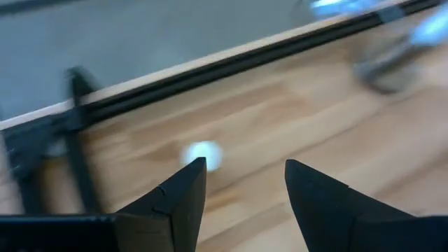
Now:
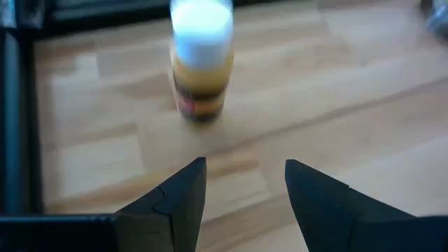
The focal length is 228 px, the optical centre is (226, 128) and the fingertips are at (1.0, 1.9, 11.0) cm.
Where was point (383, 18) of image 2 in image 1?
[325, 73]
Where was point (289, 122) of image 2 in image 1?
[260, 165]
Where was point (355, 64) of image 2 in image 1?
[307, 113]
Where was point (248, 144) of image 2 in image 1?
[232, 185]
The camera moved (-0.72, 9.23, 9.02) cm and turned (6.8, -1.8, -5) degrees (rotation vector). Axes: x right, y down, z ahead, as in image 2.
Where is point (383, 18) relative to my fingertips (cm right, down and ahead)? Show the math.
Match in image 1: (325, 73)
Lens distortion: small
Corrected for the turn = (325, 73) rotated by (-6.8, 1.8, 5) degrees = (335, 109)
Parallax in y = 109 - 18 = 91 px
Pixels from centre = 109 - 128 = -19 px
Depth = (focal length * move down - pixels from centre * move ahead) / parallax = (228 * 9.23 - (-19) * 9.02) / 91 = (2104.44 - (-171.38)) / 91 = 2275.82 / 91 = 25.0 cm
Right of the camera ~ 17.6 cm
Down from the camera ~ -12.2 cm
From the fingertips = (right, down, depth) - fingertips = (17.6, -12.2, 25.0) - (1.0, 1.9, 11.0) = (16.6, -14.1, 14.0) cm
If I closed now, would that point be between the fingertips? no
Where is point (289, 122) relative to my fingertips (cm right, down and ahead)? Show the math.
Match in image 1: (260, 165)
Lens distortion: small
Corrected for the turn = (260, 165) rotated by (-6.8, 1.8, 5) degrees = (264, 197)
Parallax in y = 197 - 122 = 75 px
Pixels from centre = 197 - 128 = 69 px
Depth = (focal length * move down - pixels from centre * move ahead) / parallax = (228 * 9.23 - 69 * 9.02) / 75 = (2104.44 - 622.38) / 75 = 1482.06 / 75 = 19.8 cm
Right of the camera = (x - centre x) * depth / focal length = (289 - 226) * 19.8 / 228 = 5.5 cm
Down from the camera = (y - centre y) * depth / focal length = (122 - 128) * 19.8 / 228 = -0.5 cm
From the fingertips = (right, down, depth) - fingertips = (5.5, -0.5, 19.8) - (1.0, 1.9, 11.0) = (4.5, -2.4, 8.8) cm
If I closed now, would that point be between the fingertips? no
